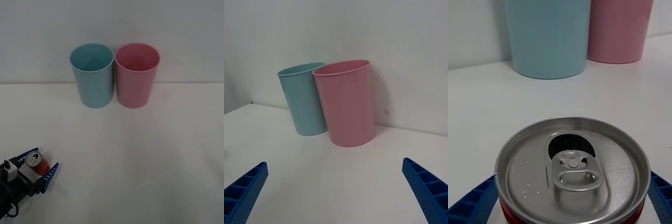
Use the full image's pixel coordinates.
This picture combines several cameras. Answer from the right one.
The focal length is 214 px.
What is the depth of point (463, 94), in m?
0.337
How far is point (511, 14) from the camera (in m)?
0.351
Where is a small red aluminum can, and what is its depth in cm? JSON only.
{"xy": [572, 187], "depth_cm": 6.8}
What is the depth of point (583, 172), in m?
0.073
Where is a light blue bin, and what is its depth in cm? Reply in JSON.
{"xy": [546, 8], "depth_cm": 32.8}
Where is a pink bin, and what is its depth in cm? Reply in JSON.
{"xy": [622, 3], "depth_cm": 40.3}
